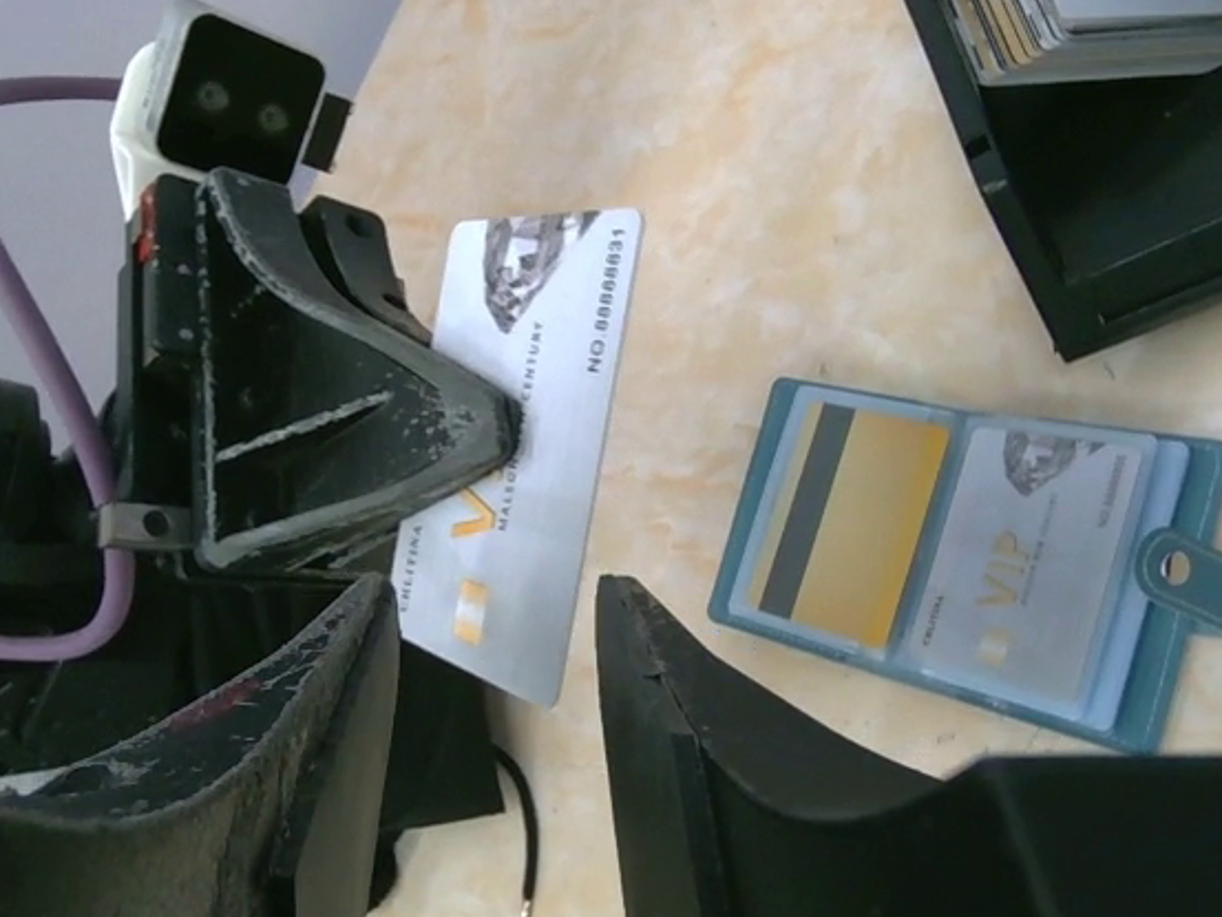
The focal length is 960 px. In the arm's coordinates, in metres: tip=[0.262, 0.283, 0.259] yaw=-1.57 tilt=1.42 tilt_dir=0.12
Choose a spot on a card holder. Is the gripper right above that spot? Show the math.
Card holder: pixel (854, 473)
Going straight down, the gripper lands at: (563, 619)
Gap right in the image ≈ -0.010 m, after correcting for the viewing angle (in raw pixels, the point is right of the landing spot)
Gap up in the image ≈ 0.117 m
Image right, in the arm's axes = (cos(yaw), sin(yaw)) = (cos(-1.57), sin(-1.57)) = (0.001, -1.000)
Image up, in the arm's axes = (-sin(yaw), cos(yaw)) = (1.000, 0.001)
Move = gap right × image right + gap up × image up = -0.010 × (0.001, -1.000) + 0.117 × (1.000, 0.001) = (0.117, 0.010) m
Goal = tip + move = (0.262, 0.283) + (0.117, 0.010) = (0.379, 0.293) m
Distance to move = √(0.117² + 0.010²) = 0.117 m
Lined up (within 0.02 m)? 0.117 ≥ 0.02, so no
